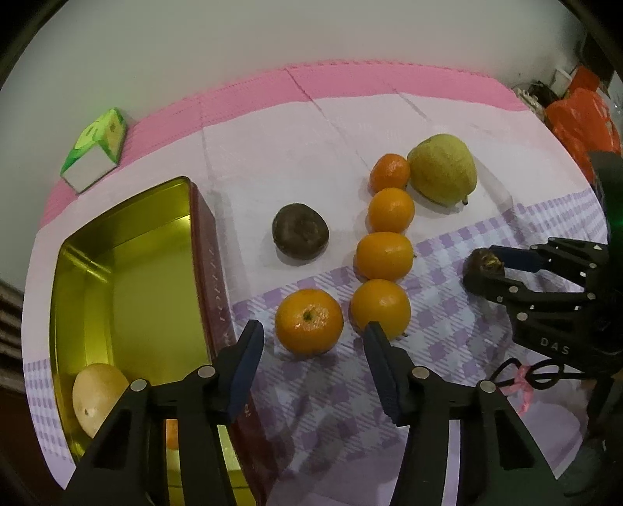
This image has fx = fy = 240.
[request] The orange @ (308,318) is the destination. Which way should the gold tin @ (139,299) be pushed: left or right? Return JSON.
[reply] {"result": "right"}
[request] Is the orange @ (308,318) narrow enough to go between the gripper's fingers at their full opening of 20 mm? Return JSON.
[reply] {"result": false}
